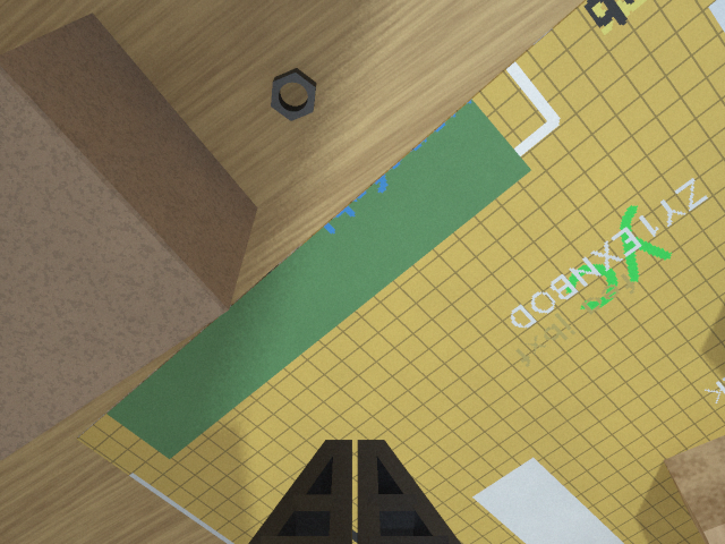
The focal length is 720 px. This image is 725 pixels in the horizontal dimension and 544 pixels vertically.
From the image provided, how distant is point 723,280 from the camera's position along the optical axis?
9.96 inches

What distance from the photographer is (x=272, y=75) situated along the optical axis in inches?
8.59

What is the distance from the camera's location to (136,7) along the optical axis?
0.208 meters

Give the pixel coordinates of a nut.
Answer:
[287,108]

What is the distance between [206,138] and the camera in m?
0.227

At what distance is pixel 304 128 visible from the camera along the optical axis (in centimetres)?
22.6

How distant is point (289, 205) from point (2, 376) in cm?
9.9

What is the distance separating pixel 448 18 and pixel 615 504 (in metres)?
0.211

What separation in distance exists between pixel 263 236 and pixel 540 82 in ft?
0.335

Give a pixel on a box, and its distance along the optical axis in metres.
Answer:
[51,237], 0.168 metres

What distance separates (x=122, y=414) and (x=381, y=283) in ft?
0.370

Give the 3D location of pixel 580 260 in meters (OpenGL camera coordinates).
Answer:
(0.075, 0.004, -0.248)

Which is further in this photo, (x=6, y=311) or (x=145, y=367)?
(x=145, y=367)

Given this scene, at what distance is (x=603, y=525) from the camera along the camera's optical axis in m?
0.307

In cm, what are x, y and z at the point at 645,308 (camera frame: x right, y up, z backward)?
(10.2, -1.3, -25.8)

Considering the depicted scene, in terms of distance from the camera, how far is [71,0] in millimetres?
207

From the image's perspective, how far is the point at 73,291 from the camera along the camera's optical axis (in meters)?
0.174
